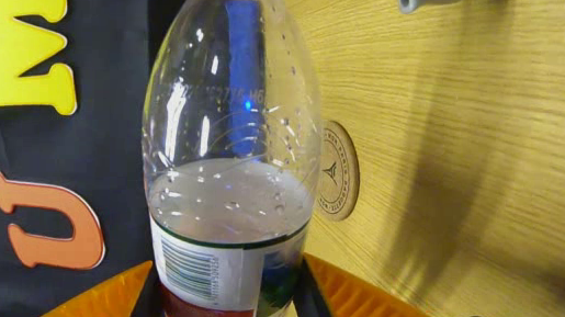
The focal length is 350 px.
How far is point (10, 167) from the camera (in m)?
0.651
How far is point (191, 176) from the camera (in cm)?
10.0
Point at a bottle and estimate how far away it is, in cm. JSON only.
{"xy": [235, 90], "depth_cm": 9.7}
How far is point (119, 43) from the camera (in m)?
0.593
